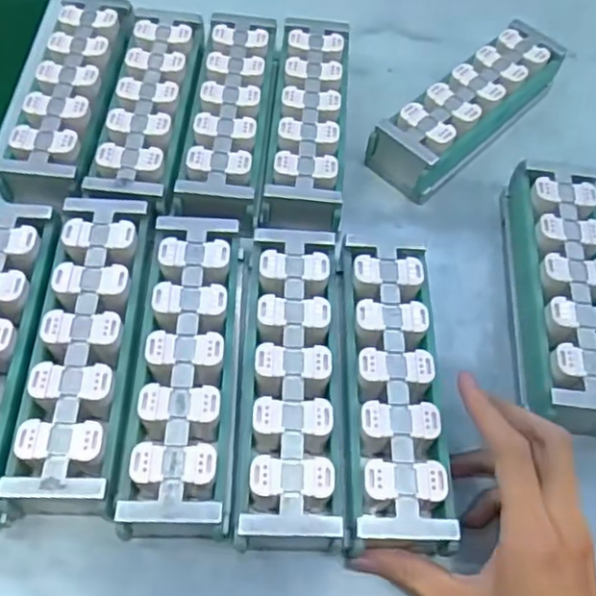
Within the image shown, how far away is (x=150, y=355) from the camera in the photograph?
353 mm

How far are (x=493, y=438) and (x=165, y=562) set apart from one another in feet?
0.618

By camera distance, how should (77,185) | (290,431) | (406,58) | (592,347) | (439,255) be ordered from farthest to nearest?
(406,58)
(439,255)
(77,185)
(592,347)
(290,431)

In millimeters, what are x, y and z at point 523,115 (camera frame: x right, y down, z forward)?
(194, -157, 535)

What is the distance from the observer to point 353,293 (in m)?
0.397

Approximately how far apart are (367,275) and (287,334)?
0.215 ft

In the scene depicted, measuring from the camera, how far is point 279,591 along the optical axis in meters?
0.338

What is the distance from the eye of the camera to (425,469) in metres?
0.332

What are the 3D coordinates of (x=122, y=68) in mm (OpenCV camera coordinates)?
(-134, -176, 477)

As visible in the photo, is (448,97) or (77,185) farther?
(448,97)

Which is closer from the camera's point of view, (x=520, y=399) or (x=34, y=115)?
(x=520, y=399)

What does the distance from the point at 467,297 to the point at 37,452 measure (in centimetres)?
29.9

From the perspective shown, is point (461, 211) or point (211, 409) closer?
point (211, 409)

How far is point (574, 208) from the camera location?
0.437 m

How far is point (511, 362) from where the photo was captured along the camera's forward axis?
0.418 m

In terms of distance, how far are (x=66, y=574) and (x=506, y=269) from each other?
0.349 meters

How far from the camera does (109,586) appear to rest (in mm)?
334

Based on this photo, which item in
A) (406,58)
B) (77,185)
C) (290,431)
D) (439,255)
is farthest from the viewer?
(406,58)

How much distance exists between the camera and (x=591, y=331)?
38.7cm

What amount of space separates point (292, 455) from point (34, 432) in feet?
0.448

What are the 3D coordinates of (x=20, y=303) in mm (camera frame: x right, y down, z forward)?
(-165, 3, 370)

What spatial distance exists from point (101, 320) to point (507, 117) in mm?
359

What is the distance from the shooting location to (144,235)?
40.6 cm
